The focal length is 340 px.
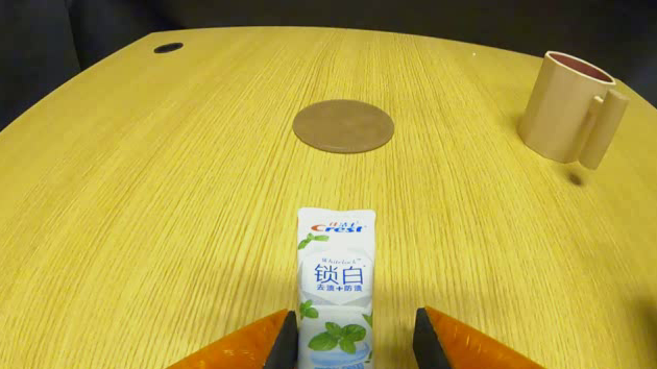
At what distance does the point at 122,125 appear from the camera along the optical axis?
0.305 meters

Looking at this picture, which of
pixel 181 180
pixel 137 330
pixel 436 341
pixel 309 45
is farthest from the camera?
pixel 309 45

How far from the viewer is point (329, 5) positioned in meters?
0.528

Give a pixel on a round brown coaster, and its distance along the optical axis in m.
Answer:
[343,126], 0.295 m

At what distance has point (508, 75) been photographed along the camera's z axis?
428 mm

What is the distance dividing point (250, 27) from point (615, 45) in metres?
0.765

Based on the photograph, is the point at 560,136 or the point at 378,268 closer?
the point at 378,268

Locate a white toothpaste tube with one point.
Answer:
(337, 321)

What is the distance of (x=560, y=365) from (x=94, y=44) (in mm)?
907

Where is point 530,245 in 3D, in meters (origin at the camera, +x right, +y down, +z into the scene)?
(0.134, 0.047, 0.190)

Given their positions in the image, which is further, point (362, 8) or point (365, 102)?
point (362, 8)

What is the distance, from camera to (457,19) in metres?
0.518

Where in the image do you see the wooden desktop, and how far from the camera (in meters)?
(115, 218), 0.204 meters

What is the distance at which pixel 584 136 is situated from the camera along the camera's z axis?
0.228m

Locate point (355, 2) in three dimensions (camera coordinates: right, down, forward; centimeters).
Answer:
(4.1, -37.3, 51.9)

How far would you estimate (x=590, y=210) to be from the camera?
215 millimetres

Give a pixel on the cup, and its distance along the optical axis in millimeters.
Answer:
(572,107), 216 millimeters

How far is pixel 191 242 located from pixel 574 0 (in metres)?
0.748

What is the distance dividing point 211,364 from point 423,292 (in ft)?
0.387

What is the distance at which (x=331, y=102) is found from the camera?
328mm

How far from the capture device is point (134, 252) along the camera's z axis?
0.183m
